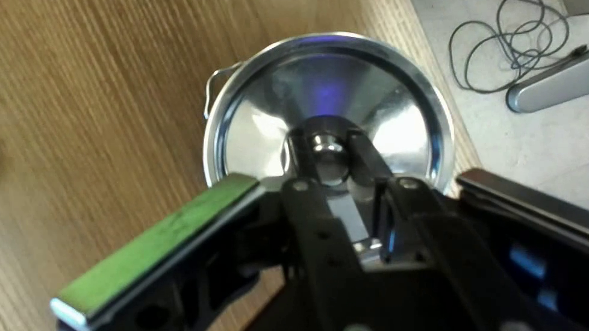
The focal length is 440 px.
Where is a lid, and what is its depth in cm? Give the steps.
Location: (338, 74)
Endpoints: (213, 107), (449, 113)
Apparent size = √((449 - 213)² + (113 - 107)²) = 236 px
Physical size ≈ 9.9 cm
Distance = focal length × physical size / apparent size = 440 × 9.9 / 236 = 18.5 cm
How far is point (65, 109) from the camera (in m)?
0.242
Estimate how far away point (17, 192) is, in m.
0.247
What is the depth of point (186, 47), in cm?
24.3
